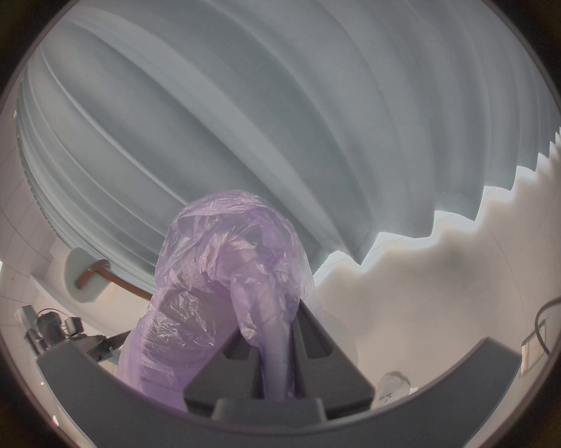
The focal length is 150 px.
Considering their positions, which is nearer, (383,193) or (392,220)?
(383,193)

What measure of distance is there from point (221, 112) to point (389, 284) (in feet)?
1.885

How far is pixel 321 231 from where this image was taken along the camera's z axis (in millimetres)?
440

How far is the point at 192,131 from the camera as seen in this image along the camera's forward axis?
0.249 meters

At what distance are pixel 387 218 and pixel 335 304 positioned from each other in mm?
318

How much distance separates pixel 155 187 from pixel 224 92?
34.3 centimetres

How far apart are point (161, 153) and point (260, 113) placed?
0.221 m

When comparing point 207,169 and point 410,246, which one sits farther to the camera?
point 410,246

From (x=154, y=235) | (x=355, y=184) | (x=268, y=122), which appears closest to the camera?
(x=268, y=122)

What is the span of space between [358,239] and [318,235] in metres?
0.126

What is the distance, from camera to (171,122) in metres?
0.224

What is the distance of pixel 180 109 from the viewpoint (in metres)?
0.220

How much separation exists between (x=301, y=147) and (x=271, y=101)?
81 millimetres

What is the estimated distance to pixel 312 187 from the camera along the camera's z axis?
0.246m

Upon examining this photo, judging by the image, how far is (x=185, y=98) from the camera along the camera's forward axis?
0.200 metres

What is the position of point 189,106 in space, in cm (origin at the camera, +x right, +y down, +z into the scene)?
(-17.5, -22.7, 21.7)

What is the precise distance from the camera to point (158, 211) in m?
0.359

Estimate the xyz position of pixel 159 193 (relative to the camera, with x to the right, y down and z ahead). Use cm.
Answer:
(-33.8, -8.6, 34.8)

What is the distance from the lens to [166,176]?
0.253 meters

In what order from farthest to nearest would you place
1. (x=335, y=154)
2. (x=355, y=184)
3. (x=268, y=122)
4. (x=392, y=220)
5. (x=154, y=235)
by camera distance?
1. (x=154, y=235)
2. (x=392, y=220)
3. (x=355, y=184)
4. (x=335, y=154)
5. (x=268, y=122)

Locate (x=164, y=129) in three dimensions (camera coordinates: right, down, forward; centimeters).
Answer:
(-23.0, -18.9, 22.4)

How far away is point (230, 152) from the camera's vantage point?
0.293 metres

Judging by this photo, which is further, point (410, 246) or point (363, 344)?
point (410, 246)
